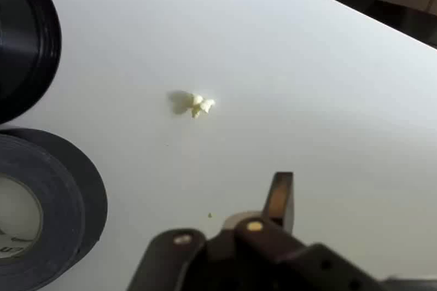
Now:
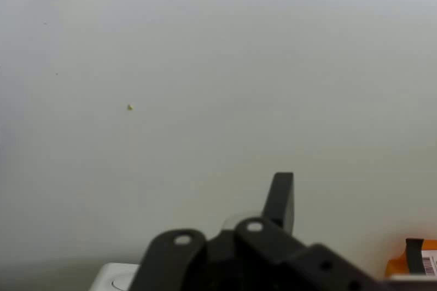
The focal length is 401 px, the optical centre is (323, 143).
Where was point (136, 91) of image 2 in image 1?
[218, 201]
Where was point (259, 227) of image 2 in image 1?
on the gripper
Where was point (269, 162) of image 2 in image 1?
hidden
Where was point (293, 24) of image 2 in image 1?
[347, 166]
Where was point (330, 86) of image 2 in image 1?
[369, 217]
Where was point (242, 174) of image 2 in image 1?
hidden
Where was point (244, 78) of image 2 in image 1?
[303, 202]
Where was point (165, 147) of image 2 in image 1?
hidden
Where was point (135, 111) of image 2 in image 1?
[213, 218]
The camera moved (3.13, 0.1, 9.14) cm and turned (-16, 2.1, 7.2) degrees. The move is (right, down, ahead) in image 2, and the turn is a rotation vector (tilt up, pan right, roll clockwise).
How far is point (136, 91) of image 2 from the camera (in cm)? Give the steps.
Same point in image 1: (218, 201)
Lens distortion: small
Without the rotation = (218, 201) rotated by (16, -2.1, -7.2) degrees = (204, 102)
Parallax in x = 204 − 136 = 68 px
Pixels from centre = 204 − 323 = -119 px
Depth = (focal length × move right − pixels from centre × move ahead) ÷ parallax = (401 × 3.13 − (-119) × 9.14) ÷ 68 = (1255.13 − (-1087.66)) ÷ 68 = 2342.79 ÷ 68 = 34.5 cm
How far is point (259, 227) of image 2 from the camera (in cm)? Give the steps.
Same point in image 1: it moves with the camera, so can't triangulate
Estimated depth ≈ 11.4 cm
